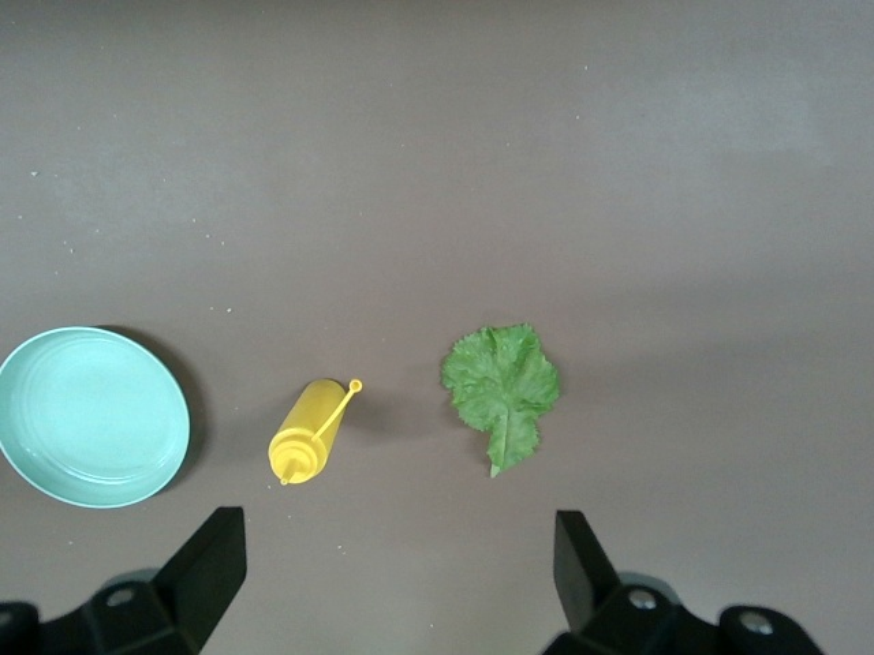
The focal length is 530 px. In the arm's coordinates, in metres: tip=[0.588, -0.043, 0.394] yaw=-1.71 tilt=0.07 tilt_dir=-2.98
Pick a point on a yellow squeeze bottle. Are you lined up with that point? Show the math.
Yellow squeeze bottle: pixel (298, 450)
Where the gripper would land: (418, 319)
Offset right in the image ~ -0.097 m
Offset up in the image ~ -0.082 m
Image right, in the arm's axes = (cos(yaw), sin(yaw)) = (cos(-1.71), sin(-1.71)) = (-0.139, -0.990)
Image up, in the arm's axes = (-sin(yaw), cos(yaw)) = (0.990, -0.139)
Move = offset right * image right + offset up * image up = -0.097 * (-0.139, -0.990) + (-0.082) * (0.990, -0.139) = (-0.068, 0.107) m
New position = tip + move = (0.588, -0.043) + (-0.068, 0.107) = (0.520, 0.064) m
Distance to move = sqrt((-0.068)**2 + 0.107**2) = 0.127 m
Lined up (within 0.02 m)? 0.127 >= 0.02, so no
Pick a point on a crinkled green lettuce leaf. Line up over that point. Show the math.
Crinkled green lettuce leaf: pixel (499, 375)
Where the gripper would land: (418, 319)
Offset right in the image ~ 0.083 m
Offset up in the image ~ -0.061 m
Image right, in the arm's axes = (cos(yaw), sin(yaw)) = (cos(-1.71), sin(-1.71)) = (-0.139, -0.990)
Image up, in the arm's axes = (-sin(yaw), cos(yaw)) = (0.990, -0.139)
Move = offset right * image right + offset up * image up = 0.083 * (-0.139, -0.990) + (-0.061) * (0.990, -0.139) = (-0.072, -0.074) m
New position = tip + move = (0.588, -0.043) + (-0.072, -0.074) = (0.516, -0.117) m
Distance to move = sqrt((-0.072)**2 + (-0.074)**2) = 0.103 m
Lined up before the move (within 0.02 m)? 0.103 >= 0.02, so no
